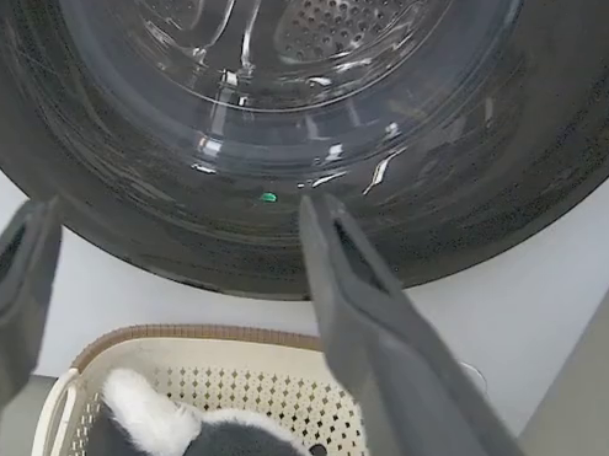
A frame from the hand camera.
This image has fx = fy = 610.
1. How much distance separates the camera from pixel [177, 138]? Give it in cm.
46.3 centimeters.
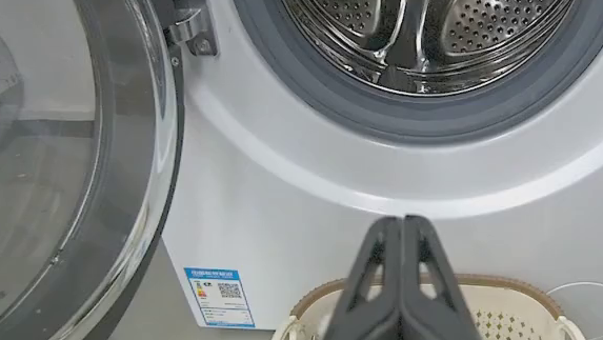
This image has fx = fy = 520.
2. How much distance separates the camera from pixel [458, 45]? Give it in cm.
80.5 centimeters.
